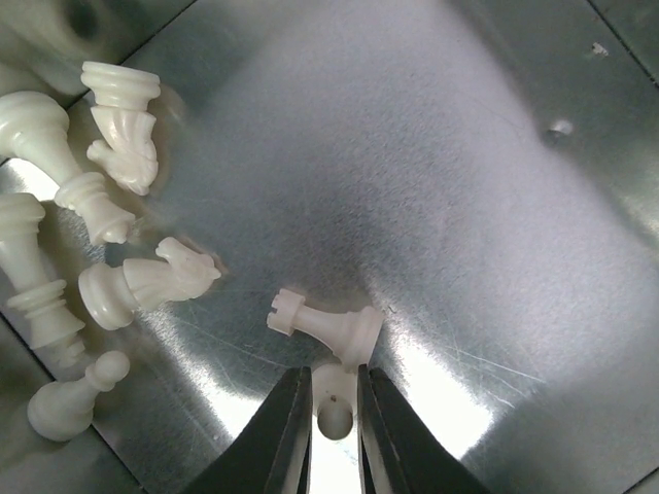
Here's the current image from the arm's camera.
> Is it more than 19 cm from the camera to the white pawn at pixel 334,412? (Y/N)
N
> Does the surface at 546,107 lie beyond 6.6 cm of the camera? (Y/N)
Y
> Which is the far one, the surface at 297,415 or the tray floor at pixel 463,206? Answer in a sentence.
Ranking the surface at 297,415 and the tray floor at pixel 463,206 by depth, the farther comes out as the tray floor at pixel 463,206.
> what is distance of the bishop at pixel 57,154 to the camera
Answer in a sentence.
Along the camera's viewing axis, the bishop at pixel 57,154 is 9.9 cm out.
